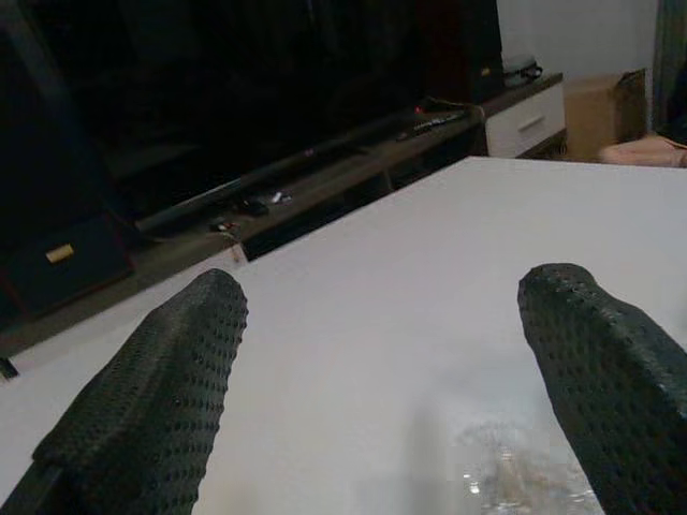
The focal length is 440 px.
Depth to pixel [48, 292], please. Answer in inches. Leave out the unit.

35.4

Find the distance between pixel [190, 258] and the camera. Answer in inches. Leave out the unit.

40.3

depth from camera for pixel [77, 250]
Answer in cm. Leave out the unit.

91.2

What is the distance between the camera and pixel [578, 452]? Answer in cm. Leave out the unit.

7.5

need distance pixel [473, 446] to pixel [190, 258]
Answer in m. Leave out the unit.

0.892

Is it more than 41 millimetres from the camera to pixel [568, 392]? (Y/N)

Y

